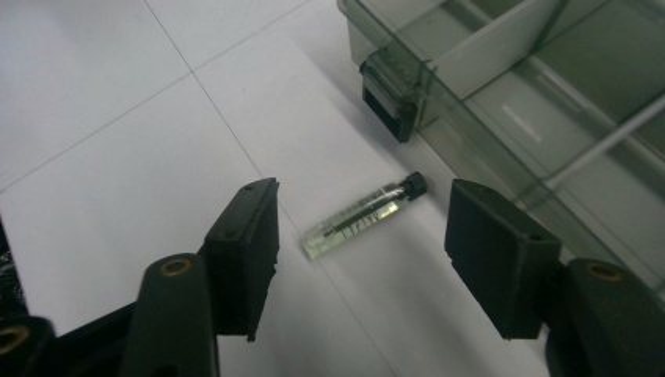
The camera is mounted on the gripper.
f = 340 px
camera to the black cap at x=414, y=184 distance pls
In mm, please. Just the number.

128

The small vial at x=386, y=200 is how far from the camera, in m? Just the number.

0.130

